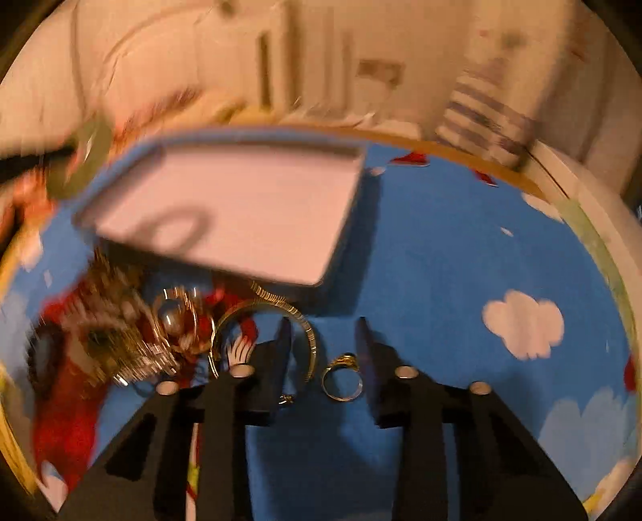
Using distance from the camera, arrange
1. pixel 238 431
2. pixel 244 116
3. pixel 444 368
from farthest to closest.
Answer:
pixel 244 116
pixel 444 368
pixel 238 431

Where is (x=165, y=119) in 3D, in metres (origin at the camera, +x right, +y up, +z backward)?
(-0.599, 0.552, -0.675)

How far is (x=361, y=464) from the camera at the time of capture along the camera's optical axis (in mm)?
90

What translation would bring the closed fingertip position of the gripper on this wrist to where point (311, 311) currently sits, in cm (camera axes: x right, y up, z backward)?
(-0.8, 0.9, -1.3)

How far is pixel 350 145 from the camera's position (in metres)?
0.225

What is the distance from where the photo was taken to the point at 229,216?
19.6 cm

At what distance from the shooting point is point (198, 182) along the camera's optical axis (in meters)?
0.233

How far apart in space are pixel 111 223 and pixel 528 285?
1.363 ft

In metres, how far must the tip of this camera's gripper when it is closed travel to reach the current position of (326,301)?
0.023

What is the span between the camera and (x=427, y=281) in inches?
6.29

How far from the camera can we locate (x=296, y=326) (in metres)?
0.139

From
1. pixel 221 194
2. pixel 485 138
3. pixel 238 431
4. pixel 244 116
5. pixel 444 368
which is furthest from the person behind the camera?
pixel 244 116

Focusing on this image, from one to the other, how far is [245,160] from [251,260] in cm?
14.7

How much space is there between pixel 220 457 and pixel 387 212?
8.06 inches

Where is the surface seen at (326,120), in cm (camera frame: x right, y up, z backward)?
(1.2, 50.7, -76.5)

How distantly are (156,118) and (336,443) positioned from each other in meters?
1.075

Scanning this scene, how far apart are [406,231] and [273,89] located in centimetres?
98.9

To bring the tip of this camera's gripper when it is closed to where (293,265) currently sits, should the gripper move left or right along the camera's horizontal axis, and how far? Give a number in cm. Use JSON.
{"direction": "left", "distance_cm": 2.1}

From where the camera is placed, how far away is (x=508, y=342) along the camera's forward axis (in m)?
0.126

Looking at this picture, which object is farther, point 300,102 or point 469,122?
point 300,102

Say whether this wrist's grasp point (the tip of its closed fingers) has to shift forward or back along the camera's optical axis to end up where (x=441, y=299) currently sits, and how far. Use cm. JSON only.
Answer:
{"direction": "forward", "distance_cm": 2.1}

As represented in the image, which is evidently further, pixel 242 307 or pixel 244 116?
pixel 244 116

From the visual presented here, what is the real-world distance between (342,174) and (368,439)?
22.3cm

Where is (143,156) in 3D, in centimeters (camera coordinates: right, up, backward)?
(-24.5, 14.8, -24.8)

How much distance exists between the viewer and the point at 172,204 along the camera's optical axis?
21.1 cm

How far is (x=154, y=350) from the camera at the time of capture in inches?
4.63

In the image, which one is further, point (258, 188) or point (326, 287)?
point (258, 188)
